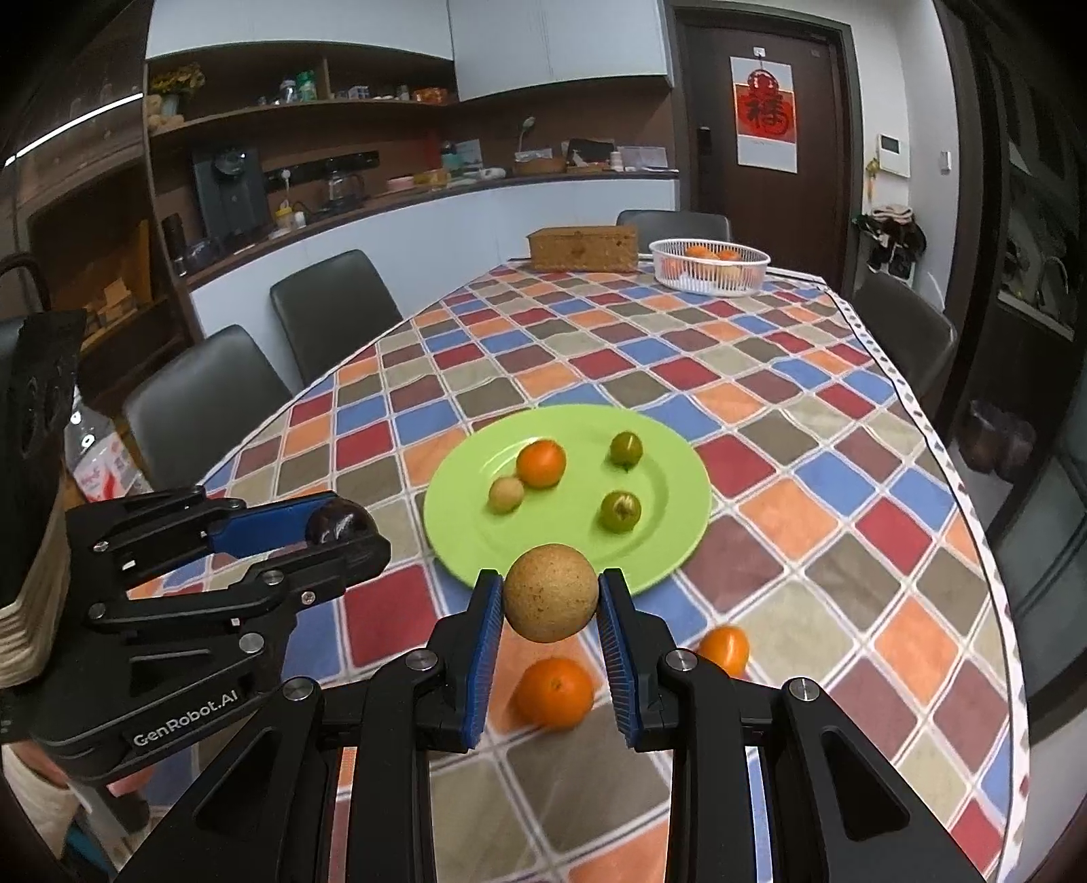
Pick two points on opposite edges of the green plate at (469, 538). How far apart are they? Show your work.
Physical size ≈ 22.3 cm
Edges: (427, 490), (710, 503)
Size in pixels = √((710 − 427)² + (503 − 490)²) = 283 px
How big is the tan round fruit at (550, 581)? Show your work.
Physical size ≈ 2.8 cm
Edges: (550, 544), (550, 642)
Size in pixels = 642 − 544 = 98 px
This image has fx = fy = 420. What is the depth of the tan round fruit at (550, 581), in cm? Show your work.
Depth = focal length × physical size ÷ size in pixels = 420 × 2.8 ÷ 98 = 12.0 cm
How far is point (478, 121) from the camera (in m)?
1.734
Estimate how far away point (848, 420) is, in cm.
38.7
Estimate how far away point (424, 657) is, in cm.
8.0
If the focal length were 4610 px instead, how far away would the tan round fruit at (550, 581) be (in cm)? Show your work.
Depth = focal length × physical size ÷ size in pixels = 4610 × 2.8 ÷ 98 = 131.7 cm
